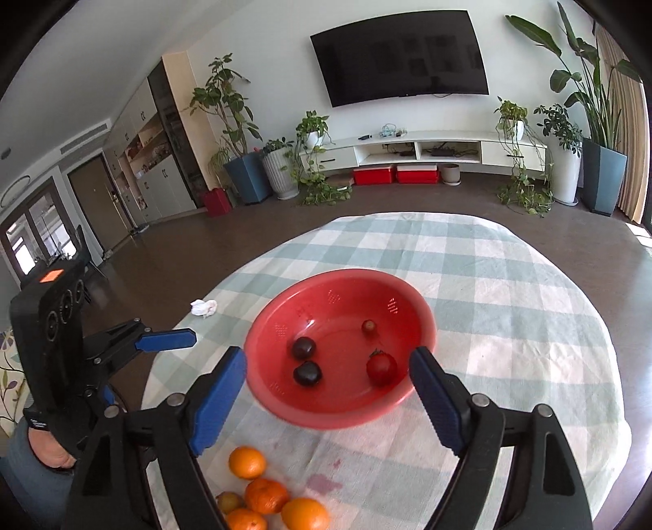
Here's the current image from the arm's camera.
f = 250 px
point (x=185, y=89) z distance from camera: 1.982 meters
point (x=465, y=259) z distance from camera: 0.355 meters
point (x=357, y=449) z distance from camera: 0.196 meters
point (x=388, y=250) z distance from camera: 0.427 meters
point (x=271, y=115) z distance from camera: 2.085 meters
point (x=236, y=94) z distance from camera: 1.893 meters
